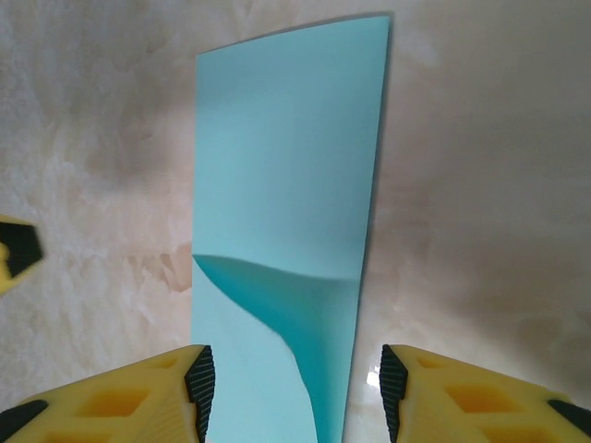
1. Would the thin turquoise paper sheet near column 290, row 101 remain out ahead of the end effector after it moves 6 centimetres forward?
Yes
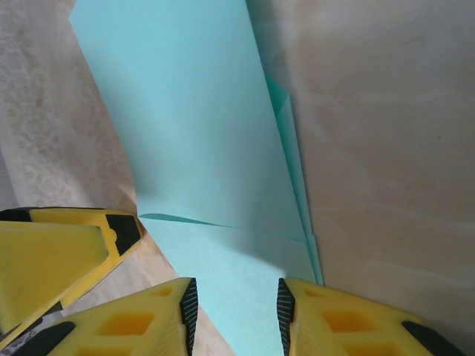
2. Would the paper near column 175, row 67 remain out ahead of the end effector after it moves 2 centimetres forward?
Yes
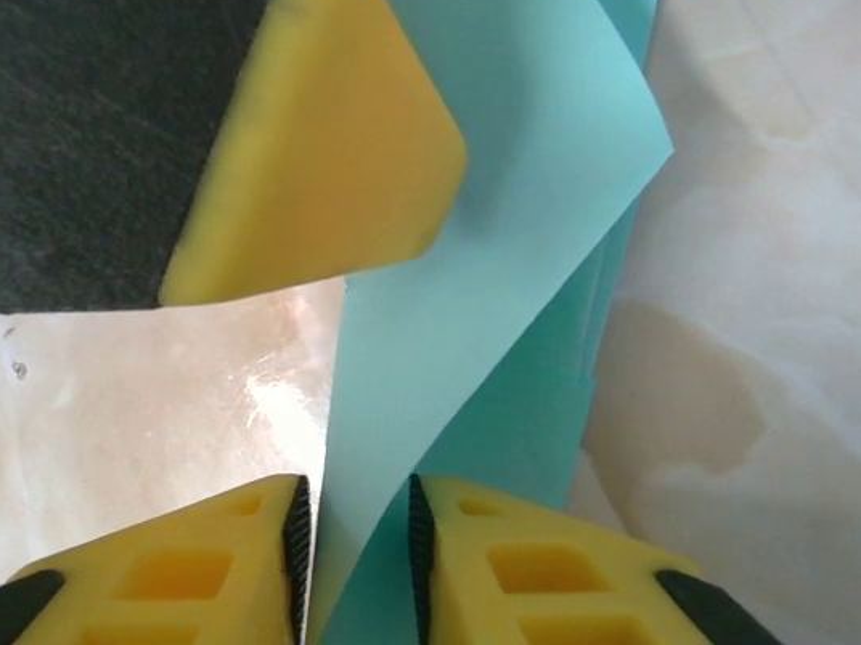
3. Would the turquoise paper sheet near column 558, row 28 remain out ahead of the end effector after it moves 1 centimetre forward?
Yes
